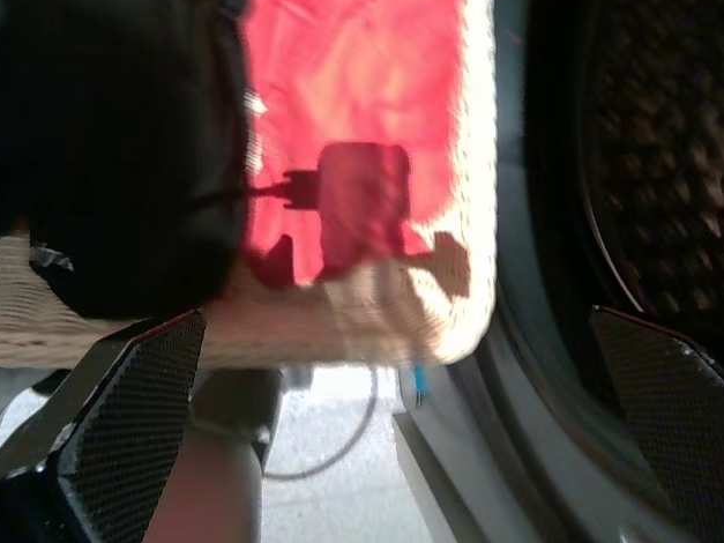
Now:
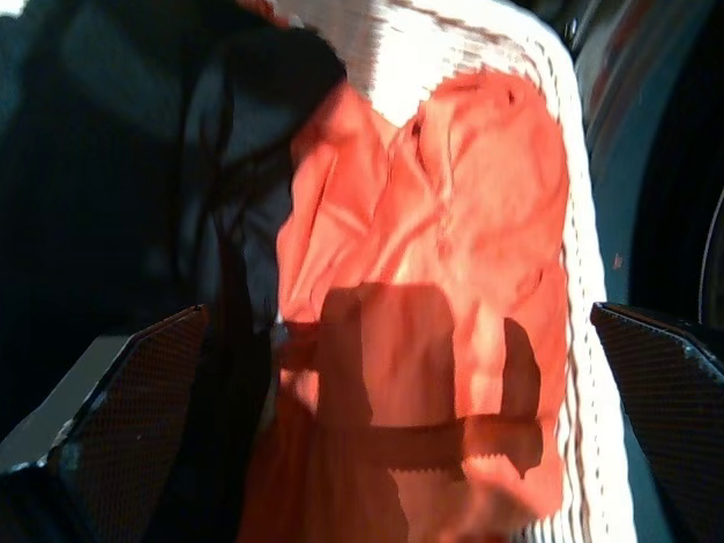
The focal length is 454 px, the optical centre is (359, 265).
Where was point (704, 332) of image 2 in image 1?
on the gripper
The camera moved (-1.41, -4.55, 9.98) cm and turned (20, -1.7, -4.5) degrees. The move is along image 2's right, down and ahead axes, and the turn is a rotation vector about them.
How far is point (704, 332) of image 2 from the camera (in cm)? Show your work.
In image 1: it moves with the camera, so can't triangulate
Depth ≈ 7.5 cm
